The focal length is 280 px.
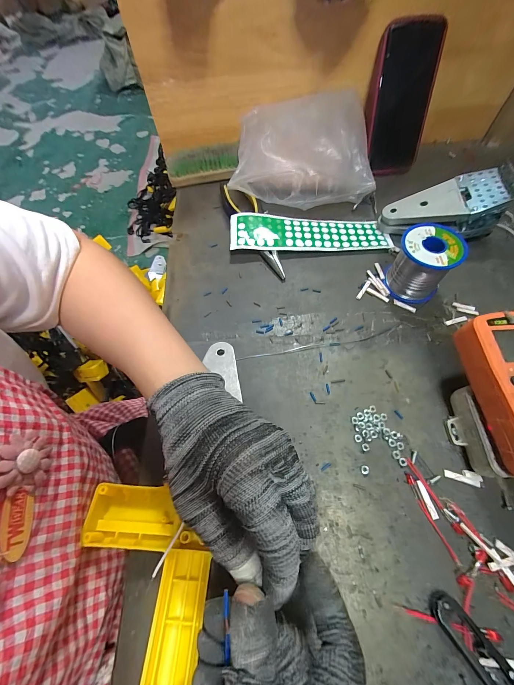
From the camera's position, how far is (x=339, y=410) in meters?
0.279

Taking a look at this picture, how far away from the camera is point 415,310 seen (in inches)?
13.17

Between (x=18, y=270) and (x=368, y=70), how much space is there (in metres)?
0.543

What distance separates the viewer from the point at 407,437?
0.869ft

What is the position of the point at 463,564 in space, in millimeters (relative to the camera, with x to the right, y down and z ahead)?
(162, 175, 218)

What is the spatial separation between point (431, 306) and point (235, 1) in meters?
0.443

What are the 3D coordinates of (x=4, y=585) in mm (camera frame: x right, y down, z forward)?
(-147, 141, 161)

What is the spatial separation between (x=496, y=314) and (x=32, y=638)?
0.384 m

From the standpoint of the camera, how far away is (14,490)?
0.172 m

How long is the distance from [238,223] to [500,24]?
0.462m

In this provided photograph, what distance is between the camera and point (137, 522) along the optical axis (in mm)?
233

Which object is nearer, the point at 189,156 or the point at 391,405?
the point at 391,405

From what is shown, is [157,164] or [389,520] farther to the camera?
[157,164]

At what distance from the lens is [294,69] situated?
390 millimetres

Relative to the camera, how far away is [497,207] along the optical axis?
0.335 meters

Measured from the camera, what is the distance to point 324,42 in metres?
0.367

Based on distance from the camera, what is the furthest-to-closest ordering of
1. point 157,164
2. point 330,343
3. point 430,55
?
point 157,164 > point 430,55 > point 330,343

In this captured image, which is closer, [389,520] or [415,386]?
[389,520]

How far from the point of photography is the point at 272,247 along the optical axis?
1.231 feet

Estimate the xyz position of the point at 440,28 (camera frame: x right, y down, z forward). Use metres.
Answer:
(0.254, -0.435, 0.385)

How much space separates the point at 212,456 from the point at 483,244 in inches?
17.63

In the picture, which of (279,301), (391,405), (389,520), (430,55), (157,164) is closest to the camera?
(389,520)

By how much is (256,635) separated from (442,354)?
11.47 inches
